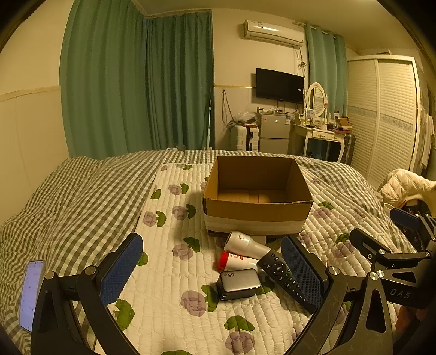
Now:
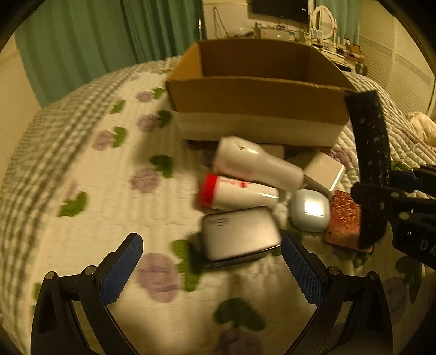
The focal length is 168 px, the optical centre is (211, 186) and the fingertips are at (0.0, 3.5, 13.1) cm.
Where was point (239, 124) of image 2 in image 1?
[241, 225]
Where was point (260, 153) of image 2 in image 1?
[251, 241]
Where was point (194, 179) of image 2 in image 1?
[213, 254]
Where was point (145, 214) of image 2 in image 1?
[184, 271]
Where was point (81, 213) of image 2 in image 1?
[144, 265]
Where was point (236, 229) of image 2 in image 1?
[238, 278]
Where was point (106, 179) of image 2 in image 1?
[156, 247]
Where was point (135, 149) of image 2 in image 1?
[172, 230]
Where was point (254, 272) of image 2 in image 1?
[247, 303]
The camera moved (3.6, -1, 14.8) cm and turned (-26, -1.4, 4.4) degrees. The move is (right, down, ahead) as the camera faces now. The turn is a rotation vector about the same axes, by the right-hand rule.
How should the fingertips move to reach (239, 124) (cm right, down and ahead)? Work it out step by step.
In image 1: (241, 225)
Lens distortion: too large to triangulate
Depth ≈ 17.5 cm
Right of the camera ≈ 3.2 cm
Down from the camera ≈ -6.9 cm
From the fingertips = (right, down, depth) - fingertips = (3.2, -6.9, 17.5) - (0.0, 3.5, 13.1) = (3.2, -10.4, 4.4) cm
Between the fingers? no
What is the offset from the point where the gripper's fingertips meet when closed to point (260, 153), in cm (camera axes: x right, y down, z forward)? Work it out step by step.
In image 1: (251, 241)
Lens distortion: small
With the camera's turn undone = (251, 241) rotated by (26, 1.4, -4.4) degrees = (255, 160)
Disparity in y = 160 - 153 = 7 px, too small to triangulate
Depth ≈ 16.2 cm
Right of the camera ≈ 5.0 cm
Down from the camera ≈ -3.4 cm
From the fingertips = (right, down, depth) - fingertips = (5.0, -3.4, 16.2) - (0.0, 3.5, 13.1) = (5.0, -6.9, 3.1) cm
Between the fingers? no
